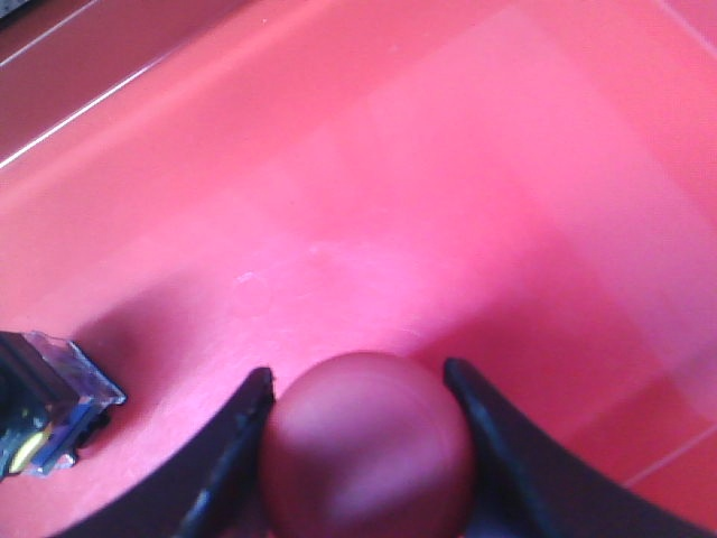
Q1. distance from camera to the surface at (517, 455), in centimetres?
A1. about 7.9 cm

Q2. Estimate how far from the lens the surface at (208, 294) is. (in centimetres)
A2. about 19.3 cm

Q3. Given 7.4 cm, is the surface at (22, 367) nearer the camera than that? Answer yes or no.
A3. no

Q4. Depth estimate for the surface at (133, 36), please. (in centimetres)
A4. about 21.0 cm

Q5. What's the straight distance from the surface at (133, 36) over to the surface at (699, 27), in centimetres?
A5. about 19.9 cm

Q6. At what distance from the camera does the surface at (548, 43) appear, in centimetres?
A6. about 19.4 cm

